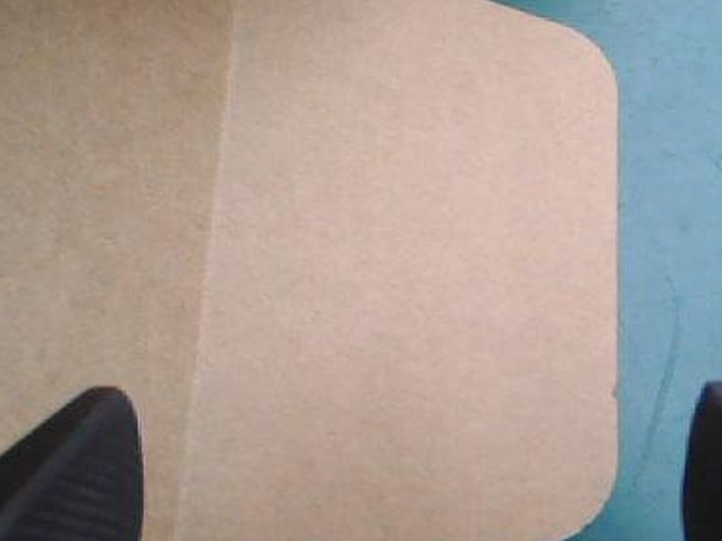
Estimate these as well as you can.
The camera is separated from the spot at (x=590, y=103) by 234 mm.
The estimated depth of the spot at (x=218, y=392) from the camera is 229 mm.
distance from the spot at (x=616, y=218) to the spot at (x=474, y=243) is roughly 34 mm
The scene depth at the spot at (x=616, y=218) is 228 mm.
Along the camera's viewing axis, the spot at (x=346, y=47) is 244 mm out.
Along the camera's viewing axis, the spot at (x=70, y=204) is 242 mm out.
In camera coordinates, the spot at (x=474, y=243) has a depth of 230 mm.
The camera's distance to the spot at (x=206, y=530) comes out to 223 mm.
